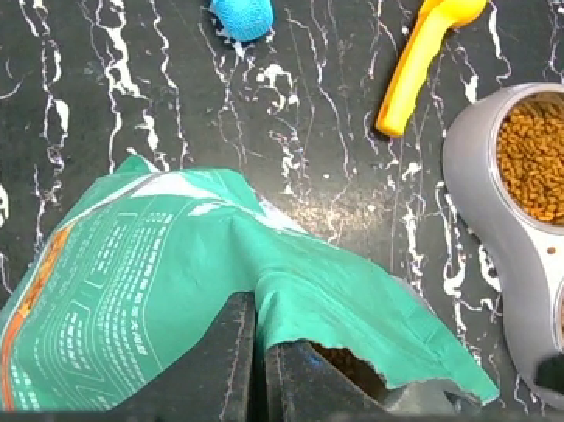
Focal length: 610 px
How far is the surface at column 233, row 357 from me, looking through this camera? Give it in mm. A rough figure will do. Leave out the unit.

100

Which is nearest the camera out of the surface at column 275, row 298 and the surface at column 541, row 227?

surface at column 275, row 298

Distance to the surface at column 505, row 258 exceeds distance to the surface at column 327, row 397 by how much? Give it in mm. A rough figure will do. Leave out the unit.

464

Does the surface at column 480, row 343 sit beyond the 1000 mm mark from the camera?

No

depth of the surface at column 266, row 38
Give it in mm. A rough figure will do. Leave out the unit.

547

